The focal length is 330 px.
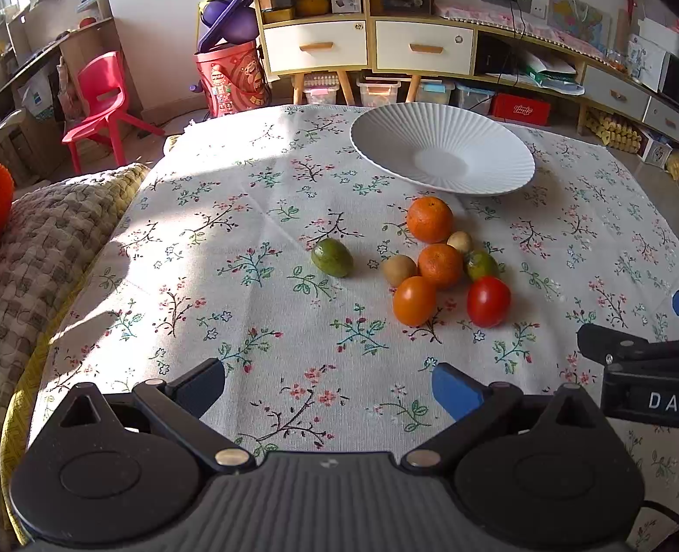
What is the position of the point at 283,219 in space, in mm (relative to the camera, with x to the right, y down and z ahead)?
(-54, -55, 309)

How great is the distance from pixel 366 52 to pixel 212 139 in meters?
0.884

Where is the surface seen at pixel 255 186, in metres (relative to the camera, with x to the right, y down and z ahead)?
(-0.093, -0.101, 0.344)

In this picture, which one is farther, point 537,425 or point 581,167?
point 581,167

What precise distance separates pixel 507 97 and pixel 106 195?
143.4cm

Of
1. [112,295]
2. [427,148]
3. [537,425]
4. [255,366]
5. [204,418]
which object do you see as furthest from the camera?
[427,148]

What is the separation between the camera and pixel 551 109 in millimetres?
1167

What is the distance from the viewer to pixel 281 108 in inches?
17.84

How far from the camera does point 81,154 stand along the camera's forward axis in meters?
1.157

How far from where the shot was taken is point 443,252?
0.238m

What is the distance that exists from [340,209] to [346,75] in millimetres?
1052

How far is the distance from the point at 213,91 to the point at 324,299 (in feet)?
4.007

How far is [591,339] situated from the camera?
129 mm

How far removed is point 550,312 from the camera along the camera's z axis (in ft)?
0.751

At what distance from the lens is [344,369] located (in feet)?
0.696

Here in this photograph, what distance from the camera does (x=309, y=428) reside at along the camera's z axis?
0.611 ft

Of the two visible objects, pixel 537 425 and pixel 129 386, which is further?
pixel 129 386
